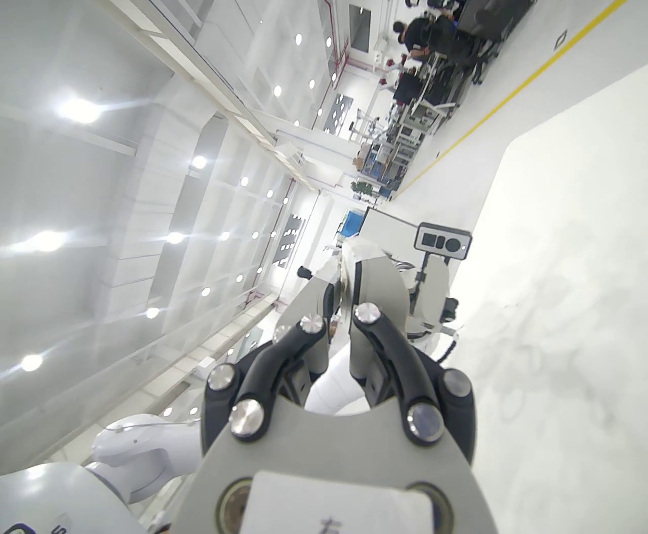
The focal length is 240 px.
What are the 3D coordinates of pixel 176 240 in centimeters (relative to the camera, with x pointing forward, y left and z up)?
(384.2, 253.9, 24.3)

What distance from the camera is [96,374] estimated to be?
126.17 inches

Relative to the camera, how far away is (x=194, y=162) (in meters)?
3.675

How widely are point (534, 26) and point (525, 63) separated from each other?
1.714 feet

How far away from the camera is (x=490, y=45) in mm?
3125

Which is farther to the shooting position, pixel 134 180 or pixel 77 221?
pixel 134 180

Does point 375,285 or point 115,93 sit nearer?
point 375,285

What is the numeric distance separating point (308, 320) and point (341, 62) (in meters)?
7.706

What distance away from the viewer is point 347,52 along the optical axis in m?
5.931

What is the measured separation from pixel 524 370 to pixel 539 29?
327.9 centimetres

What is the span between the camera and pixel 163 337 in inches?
165.94

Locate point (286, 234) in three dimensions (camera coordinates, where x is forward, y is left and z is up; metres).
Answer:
(6.419, 1.173, 0.543)

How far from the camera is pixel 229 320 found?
5.973 metres

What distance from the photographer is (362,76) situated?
5952 mm

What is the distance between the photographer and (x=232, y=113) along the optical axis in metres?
3.772

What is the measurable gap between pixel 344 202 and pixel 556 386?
6085 mm
